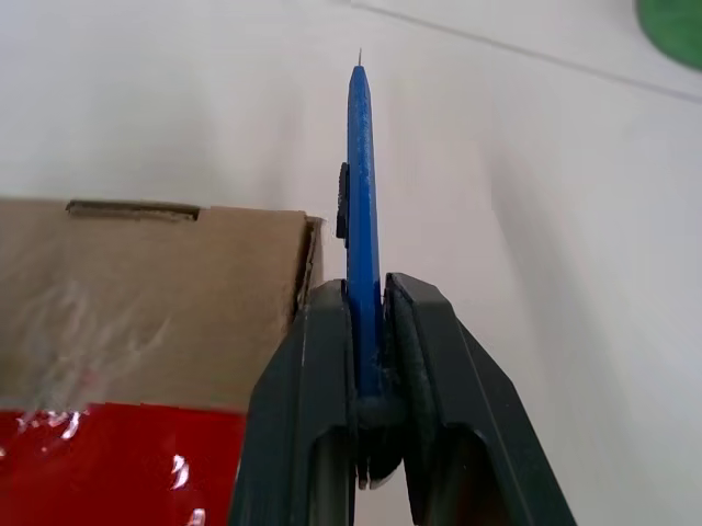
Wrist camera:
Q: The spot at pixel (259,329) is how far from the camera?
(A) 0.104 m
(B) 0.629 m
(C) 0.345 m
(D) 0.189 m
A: (A)
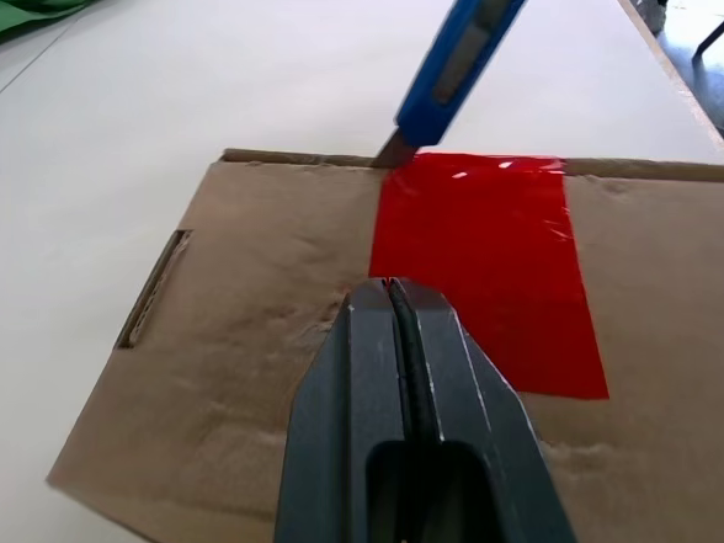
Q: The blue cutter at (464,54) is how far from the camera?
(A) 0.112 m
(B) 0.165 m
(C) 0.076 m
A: (A)
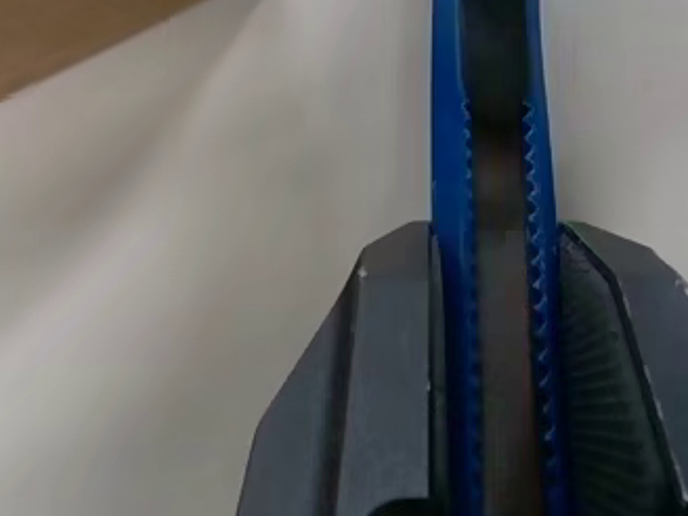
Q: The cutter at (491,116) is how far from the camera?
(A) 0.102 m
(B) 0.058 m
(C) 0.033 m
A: (A)
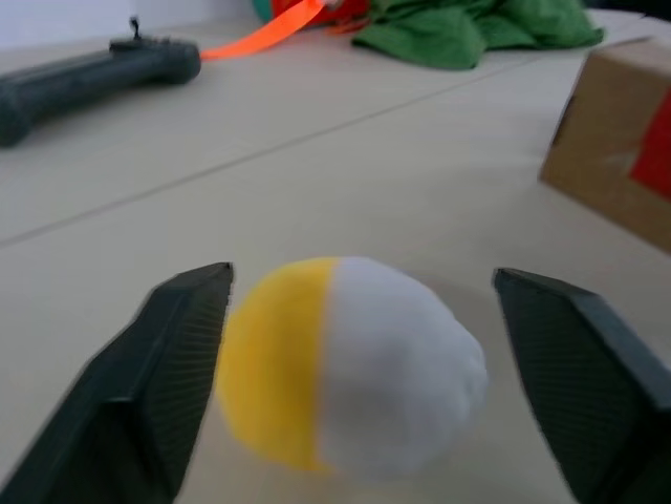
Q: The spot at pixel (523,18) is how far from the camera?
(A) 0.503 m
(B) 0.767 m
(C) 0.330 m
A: (A)
